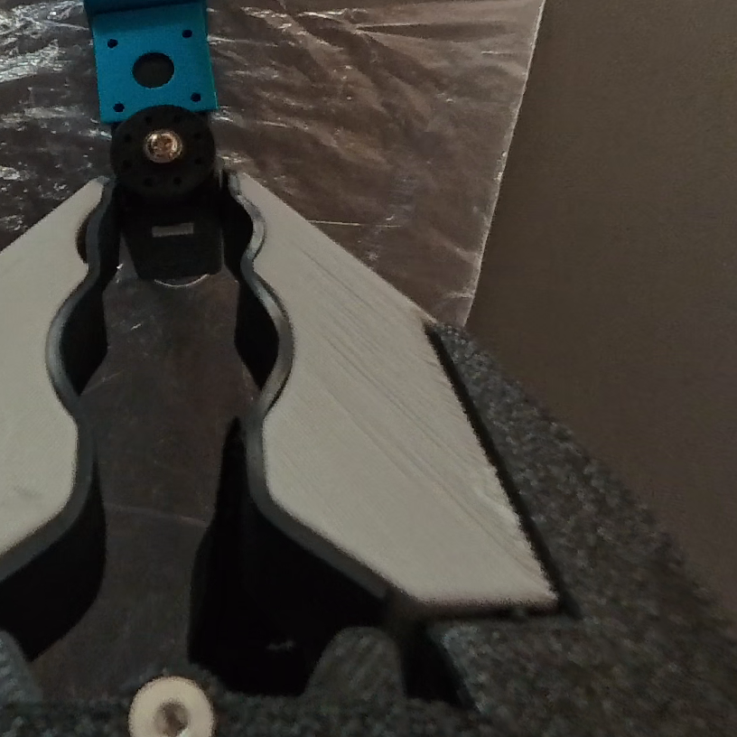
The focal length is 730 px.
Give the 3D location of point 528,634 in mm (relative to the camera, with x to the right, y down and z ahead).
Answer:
(12, 21, 71)

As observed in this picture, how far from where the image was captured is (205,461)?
16.3 cm

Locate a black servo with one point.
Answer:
(164, 216)

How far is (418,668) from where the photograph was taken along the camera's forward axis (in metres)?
0.071

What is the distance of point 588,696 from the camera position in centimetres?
6.8

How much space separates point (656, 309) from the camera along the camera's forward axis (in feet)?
0.632

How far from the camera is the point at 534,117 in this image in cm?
20.0

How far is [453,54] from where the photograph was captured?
20.0 cm

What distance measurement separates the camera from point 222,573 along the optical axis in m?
0.158

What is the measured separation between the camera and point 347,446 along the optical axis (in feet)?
0.268

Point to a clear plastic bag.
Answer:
(345, 47)
